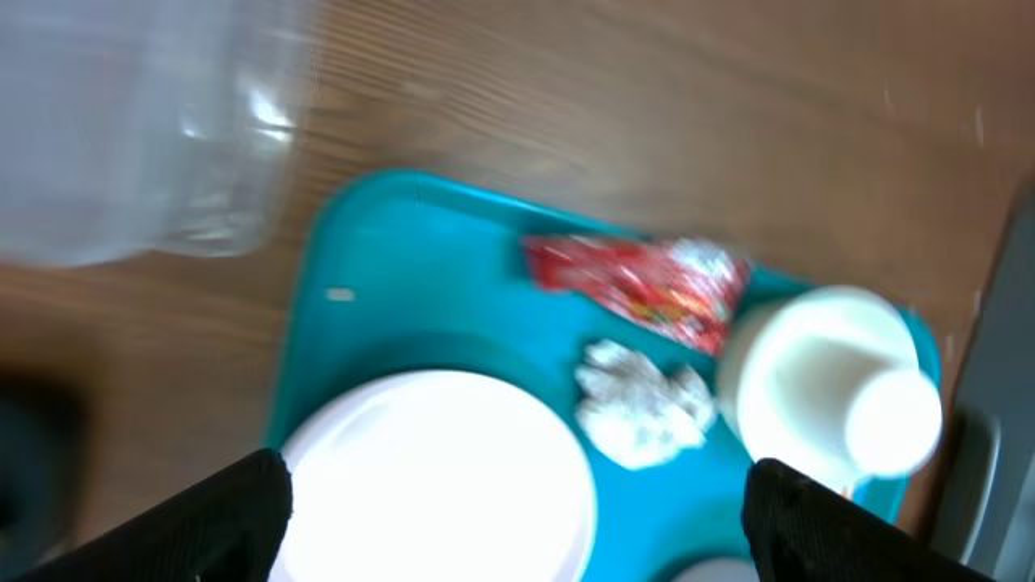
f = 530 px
Give three numbers, x, y, z, in inches: the position of the white tissue relative to the camera, with axes x right, y down, z forward.
Answer:
2.9, 2.8, 12.2
Determine the 3D coordinates of the red foil wrapper in the camera frame, defined as x right, y down, z forward, and express them in inches.
Answer:
3.4, -0.2, 11.8
